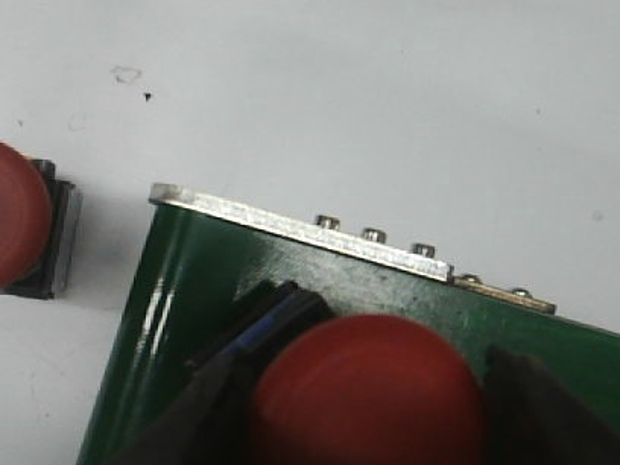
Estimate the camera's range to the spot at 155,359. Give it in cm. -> 18.9 cm
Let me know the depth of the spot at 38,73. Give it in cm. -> 25.8 cm
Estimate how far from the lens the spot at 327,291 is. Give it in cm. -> 19.5 cm
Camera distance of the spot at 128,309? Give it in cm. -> 19.5 cm
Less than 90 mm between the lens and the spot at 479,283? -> no
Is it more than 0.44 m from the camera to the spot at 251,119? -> no
